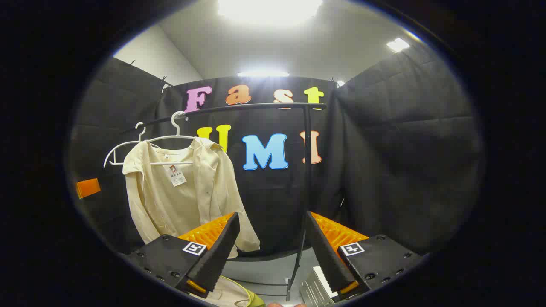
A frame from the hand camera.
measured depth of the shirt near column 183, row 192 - 395mm
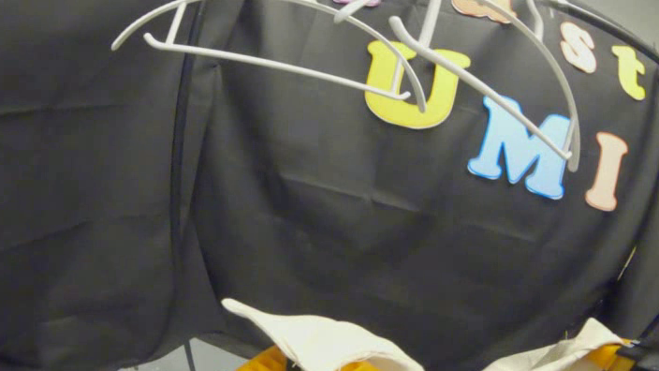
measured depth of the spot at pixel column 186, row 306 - 1117mm
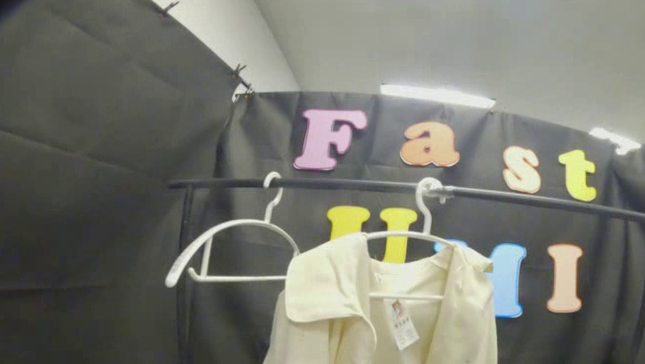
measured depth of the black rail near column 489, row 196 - 432mm
